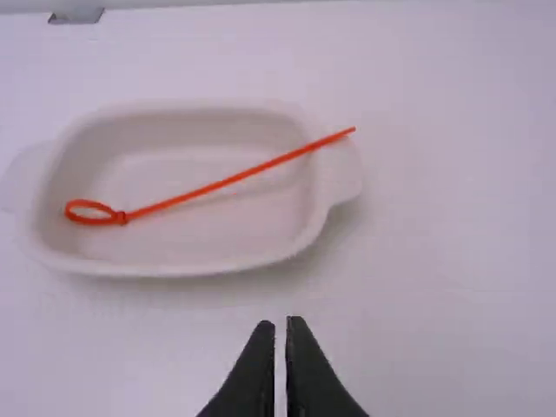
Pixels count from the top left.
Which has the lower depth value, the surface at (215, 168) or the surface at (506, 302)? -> surface at (506, 302)
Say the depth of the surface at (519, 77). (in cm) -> 34.2
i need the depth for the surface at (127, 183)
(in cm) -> 27.0
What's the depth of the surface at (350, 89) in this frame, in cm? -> 33.7
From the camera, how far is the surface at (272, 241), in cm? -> 23.7
